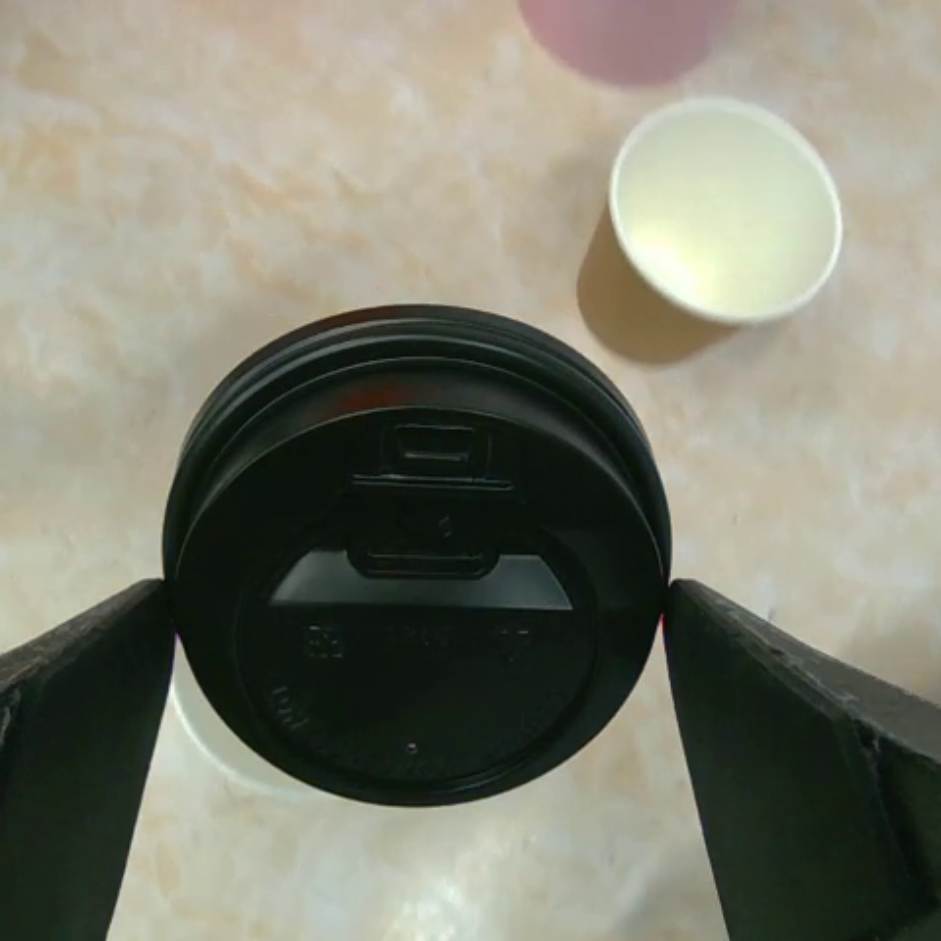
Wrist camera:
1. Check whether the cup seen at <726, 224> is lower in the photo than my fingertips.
no
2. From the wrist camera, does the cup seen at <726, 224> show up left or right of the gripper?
right
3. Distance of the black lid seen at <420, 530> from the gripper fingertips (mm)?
about 24 mm
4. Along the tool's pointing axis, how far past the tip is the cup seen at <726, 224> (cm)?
about 22.0 cm
